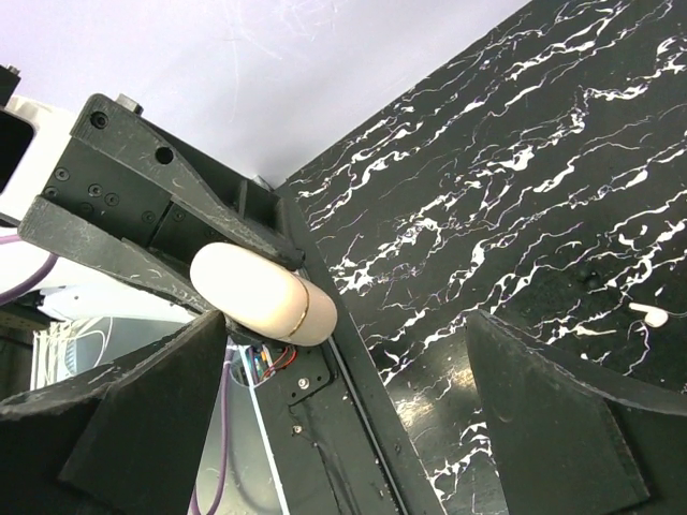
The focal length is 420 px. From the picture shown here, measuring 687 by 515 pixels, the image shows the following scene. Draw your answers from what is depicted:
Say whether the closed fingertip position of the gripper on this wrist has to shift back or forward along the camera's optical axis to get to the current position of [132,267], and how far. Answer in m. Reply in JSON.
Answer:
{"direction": "forward", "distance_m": 0.030}

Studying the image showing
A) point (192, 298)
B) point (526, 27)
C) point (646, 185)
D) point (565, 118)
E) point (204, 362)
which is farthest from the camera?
point (526, 27)

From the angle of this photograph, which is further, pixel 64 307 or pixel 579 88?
pixel 579 88

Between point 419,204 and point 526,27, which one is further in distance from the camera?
point 526,27

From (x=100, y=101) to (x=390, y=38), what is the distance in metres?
0.570

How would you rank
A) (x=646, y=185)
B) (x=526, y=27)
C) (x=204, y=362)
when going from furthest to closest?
1. (x=526, y=27)
2. (x=646, y=185)
3. (x=204, y=362)

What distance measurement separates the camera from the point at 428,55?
0.679 m

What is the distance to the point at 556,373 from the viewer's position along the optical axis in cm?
8.6

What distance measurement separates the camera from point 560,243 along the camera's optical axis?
0.468 m

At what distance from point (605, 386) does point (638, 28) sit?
0.654 meters

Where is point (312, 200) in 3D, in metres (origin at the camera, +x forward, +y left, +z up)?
(0.670, 0.055, 0.098)

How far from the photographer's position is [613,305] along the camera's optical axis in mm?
418

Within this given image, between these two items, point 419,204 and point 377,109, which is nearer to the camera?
point 419,204

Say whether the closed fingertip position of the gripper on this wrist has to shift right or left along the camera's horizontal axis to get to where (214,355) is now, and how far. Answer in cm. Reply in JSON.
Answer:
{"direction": "left", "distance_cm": 4.1}

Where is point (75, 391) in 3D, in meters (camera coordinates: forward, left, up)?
(0.077, 0.051, -0.024)

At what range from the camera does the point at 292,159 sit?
0.746 m

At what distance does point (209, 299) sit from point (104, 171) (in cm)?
10.0

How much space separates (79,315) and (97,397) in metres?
0.484

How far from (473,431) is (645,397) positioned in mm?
395

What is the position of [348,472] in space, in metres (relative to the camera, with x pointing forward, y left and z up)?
(0.464, -0.001, -0.234)

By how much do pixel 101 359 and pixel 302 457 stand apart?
0.446 m

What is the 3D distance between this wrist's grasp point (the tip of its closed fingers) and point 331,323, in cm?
0.5

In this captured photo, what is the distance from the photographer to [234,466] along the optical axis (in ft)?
1.749

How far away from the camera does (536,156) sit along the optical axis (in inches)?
20.73

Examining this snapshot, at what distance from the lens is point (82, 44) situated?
516mm

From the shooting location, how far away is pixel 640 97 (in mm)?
498

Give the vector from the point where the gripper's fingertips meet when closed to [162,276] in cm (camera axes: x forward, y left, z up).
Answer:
(2.5, 7.5, 1.3)
